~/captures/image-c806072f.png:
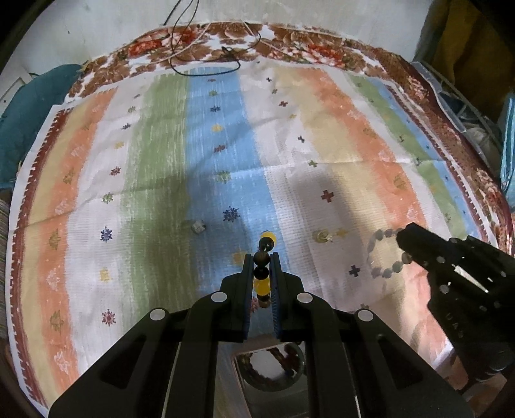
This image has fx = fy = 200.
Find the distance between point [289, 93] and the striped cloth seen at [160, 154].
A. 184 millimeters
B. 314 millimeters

B.

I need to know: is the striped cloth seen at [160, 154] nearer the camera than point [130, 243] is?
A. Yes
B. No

B.

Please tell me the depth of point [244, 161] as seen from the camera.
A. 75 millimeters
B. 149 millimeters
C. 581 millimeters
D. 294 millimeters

D.

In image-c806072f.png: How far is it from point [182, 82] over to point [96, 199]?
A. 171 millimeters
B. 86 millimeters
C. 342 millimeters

C.

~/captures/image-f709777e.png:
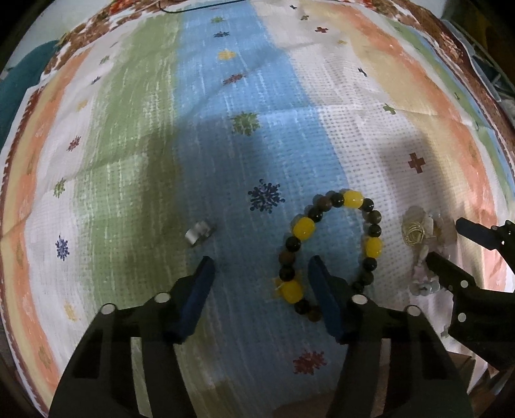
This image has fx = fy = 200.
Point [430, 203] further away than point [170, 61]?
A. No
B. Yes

A.

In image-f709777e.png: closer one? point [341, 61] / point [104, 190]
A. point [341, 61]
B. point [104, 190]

B.

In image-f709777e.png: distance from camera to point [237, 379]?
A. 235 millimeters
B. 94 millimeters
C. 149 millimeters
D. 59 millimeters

B.

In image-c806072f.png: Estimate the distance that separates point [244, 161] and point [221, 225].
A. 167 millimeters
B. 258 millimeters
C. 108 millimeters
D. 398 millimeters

C.

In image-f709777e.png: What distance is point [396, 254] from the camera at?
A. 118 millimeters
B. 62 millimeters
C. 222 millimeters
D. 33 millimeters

A.

